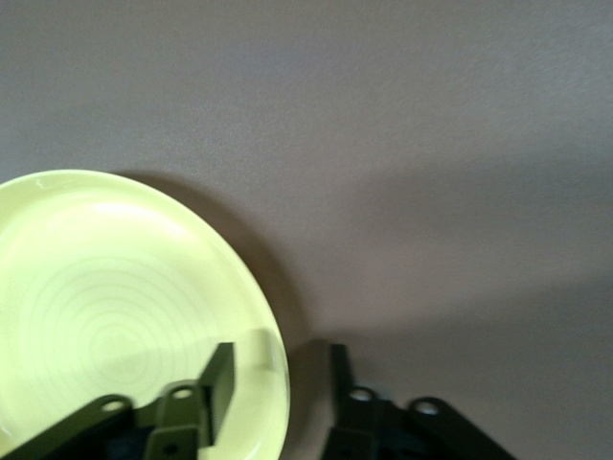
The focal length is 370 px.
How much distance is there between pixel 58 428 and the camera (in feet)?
0.33

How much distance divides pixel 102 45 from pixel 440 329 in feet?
0.63

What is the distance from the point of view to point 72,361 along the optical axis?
0.18 meters

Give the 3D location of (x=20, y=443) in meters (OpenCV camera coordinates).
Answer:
(-0.151, 0.111, 0.193)

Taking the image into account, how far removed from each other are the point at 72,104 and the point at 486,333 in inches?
8.18

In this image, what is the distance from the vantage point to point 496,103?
0.14 meters

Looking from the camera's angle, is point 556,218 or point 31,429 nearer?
point 556,218

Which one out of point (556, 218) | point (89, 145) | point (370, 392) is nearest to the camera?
point (370, 392)

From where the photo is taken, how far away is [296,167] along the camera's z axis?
0.510 ft

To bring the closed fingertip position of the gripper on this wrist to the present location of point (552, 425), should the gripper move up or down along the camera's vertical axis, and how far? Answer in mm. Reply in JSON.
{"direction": "down", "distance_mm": 22}

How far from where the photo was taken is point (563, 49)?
0.13 meters

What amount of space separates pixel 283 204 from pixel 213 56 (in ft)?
0.23

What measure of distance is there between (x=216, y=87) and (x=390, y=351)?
0.443 feet

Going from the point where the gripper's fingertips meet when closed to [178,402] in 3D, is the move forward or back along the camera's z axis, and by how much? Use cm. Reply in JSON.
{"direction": "back", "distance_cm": 5.1}

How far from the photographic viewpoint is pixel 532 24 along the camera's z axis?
0.14m

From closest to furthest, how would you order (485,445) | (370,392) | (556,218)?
(485,445)
(370,392)
(556,218)

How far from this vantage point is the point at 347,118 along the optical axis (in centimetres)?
15.0

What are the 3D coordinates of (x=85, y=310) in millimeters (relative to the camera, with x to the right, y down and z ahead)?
(-107, 38, 176)

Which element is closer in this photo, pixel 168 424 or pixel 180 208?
pixel 168 424

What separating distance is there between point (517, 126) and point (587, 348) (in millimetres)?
94

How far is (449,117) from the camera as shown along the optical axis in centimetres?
14.4

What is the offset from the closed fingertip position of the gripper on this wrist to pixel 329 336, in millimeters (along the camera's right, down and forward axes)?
(20, -13, 0)

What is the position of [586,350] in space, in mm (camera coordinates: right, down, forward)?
(112, 48, 148)

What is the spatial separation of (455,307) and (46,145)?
19.8cm

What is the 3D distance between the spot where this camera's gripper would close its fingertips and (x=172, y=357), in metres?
0.05

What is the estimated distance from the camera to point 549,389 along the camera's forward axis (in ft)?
0.50

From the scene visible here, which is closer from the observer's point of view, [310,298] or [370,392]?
[370,392]
